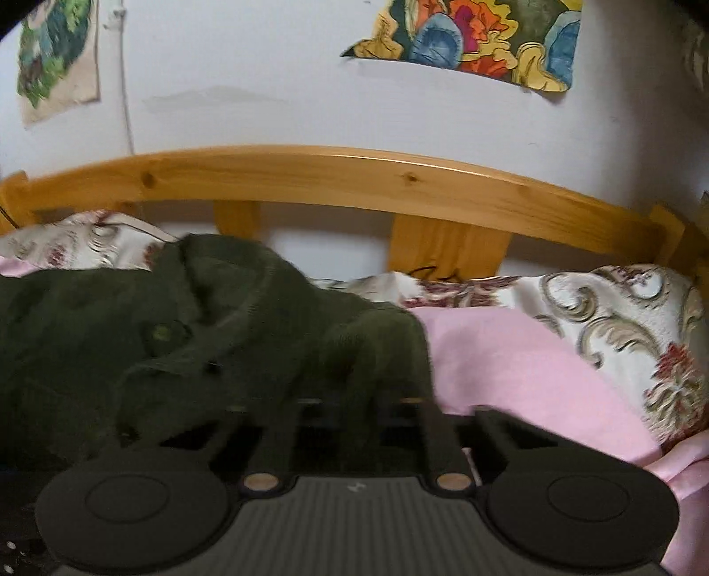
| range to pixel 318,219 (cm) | 34 |
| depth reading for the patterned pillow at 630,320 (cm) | 19 |
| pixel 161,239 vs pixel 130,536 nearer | pixel 130,536 |
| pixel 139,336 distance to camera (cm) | 24 |
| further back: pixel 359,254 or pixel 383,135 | pixel 359,254 |
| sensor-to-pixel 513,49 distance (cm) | 22 |
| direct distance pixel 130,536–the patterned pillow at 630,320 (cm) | 30 |
